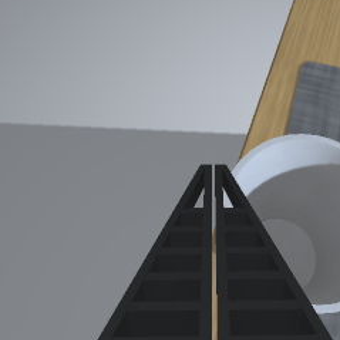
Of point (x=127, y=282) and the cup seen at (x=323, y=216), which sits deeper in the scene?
Point (x=127, y=282)

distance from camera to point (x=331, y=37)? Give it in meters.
0.334 m

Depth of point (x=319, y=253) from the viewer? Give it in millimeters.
262 mm

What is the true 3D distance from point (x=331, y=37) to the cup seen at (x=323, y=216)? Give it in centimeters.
17.7 cm

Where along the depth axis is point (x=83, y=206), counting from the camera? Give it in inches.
43.6 in

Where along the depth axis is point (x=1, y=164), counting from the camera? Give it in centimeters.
117.6 cm

